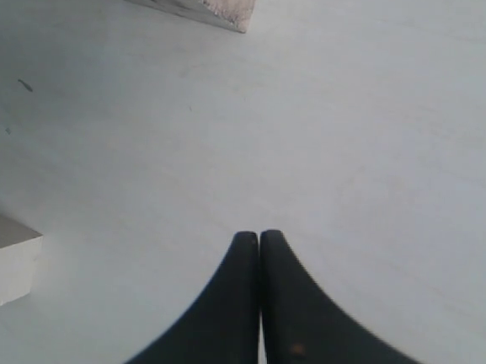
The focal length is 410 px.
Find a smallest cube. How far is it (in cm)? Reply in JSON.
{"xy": [13, 247], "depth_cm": 24.5}
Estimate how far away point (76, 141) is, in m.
0.255
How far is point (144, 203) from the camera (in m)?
0.242
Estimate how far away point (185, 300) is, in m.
0.235
